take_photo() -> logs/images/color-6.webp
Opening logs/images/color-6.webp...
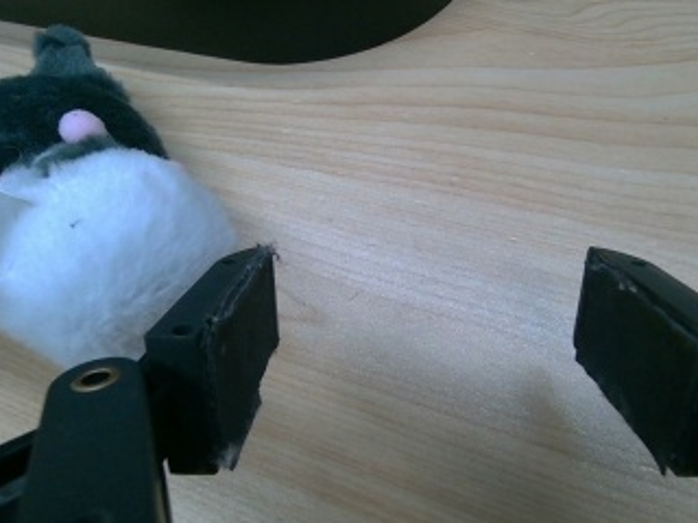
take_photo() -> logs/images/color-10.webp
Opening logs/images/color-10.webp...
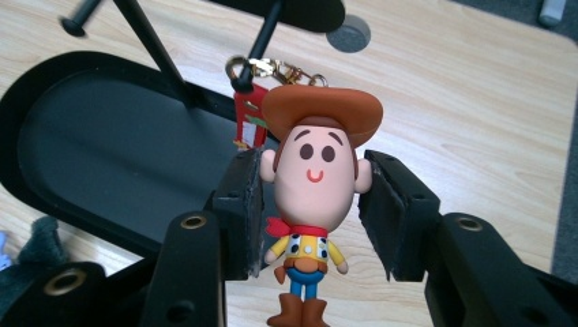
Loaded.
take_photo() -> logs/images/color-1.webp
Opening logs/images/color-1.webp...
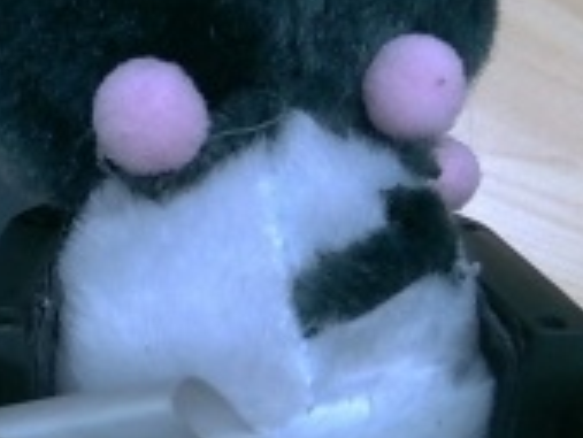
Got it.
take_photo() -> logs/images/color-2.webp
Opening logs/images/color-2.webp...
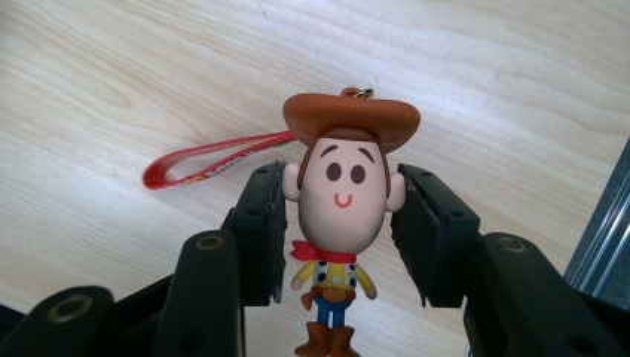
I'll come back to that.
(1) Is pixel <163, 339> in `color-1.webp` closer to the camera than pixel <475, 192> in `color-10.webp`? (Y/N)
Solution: Y
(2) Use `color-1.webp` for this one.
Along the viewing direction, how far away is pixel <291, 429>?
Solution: approx. 7.4cm
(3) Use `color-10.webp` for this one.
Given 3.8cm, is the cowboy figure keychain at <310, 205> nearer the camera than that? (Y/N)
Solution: N
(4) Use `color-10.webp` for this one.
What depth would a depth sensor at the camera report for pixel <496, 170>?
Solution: approx. 29.0cm
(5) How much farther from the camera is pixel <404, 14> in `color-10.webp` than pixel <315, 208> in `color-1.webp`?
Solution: 25.2cm
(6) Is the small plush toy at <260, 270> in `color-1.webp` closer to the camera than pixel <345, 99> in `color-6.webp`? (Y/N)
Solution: Y
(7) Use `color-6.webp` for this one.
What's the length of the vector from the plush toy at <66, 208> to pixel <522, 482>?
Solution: approx. 11.3cm
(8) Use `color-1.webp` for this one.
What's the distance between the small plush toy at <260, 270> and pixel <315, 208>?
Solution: approx. 0.9cm
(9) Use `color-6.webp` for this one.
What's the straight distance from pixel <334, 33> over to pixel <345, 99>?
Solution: approx. 2.7cm
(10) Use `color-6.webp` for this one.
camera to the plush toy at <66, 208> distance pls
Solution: approx. 9.9cm
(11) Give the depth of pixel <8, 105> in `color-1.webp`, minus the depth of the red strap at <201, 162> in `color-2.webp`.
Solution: -10.9cm
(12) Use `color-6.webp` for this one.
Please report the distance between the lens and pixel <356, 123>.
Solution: approx. 17.0cm
